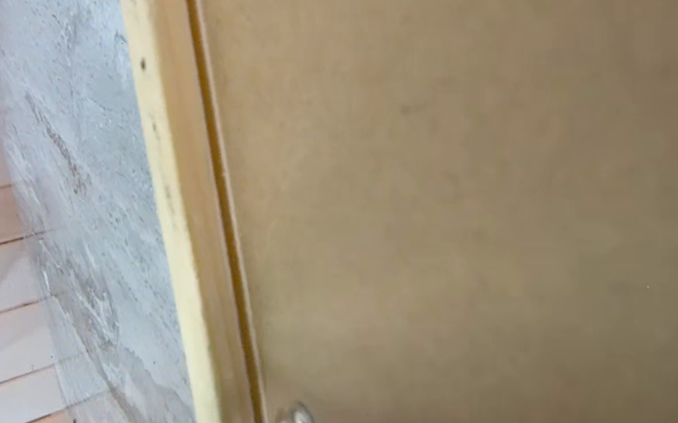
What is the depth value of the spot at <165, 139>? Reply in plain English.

The estimated depth of the spot at <165, 139> from the camera is 99 mm.

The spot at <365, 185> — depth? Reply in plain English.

The spot at <365, 185> appears at a camera distance of 76 mm.

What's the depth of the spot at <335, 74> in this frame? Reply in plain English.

The distance between the lens and the spot at <335, 74> is 74 mm.

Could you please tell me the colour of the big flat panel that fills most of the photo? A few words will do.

Brown or tan

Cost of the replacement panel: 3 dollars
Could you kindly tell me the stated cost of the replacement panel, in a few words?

3 dollars

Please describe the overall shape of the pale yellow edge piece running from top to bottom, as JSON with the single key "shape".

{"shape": "long narrow strip"}

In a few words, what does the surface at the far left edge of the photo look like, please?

Pale pinkish planks

